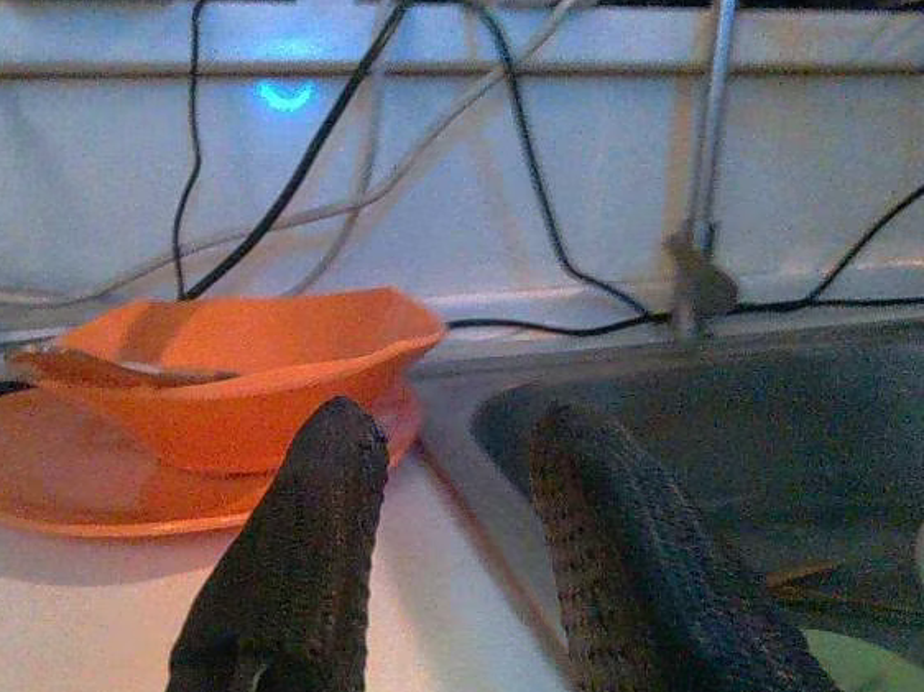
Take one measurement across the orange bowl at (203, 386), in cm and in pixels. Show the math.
Actual size ~ 12.6 cm
Opposite edges: (57, 394), (400, 376)
Apparent size = sqrt((400 - 57)**2 + (394 - 376)**2) = 343 px
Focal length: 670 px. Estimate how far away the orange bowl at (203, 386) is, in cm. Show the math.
Distance = focal length * actual size / apparent size = 670 * 12.6 / 343 = 24.6 cm
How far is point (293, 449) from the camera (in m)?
0.087
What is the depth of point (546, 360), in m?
0.461
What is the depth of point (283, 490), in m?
0.076
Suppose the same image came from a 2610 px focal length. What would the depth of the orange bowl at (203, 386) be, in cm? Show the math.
Distance = focal length * actual size / apparent size = 2610 * 12.6 / 343 = 95.9 cm
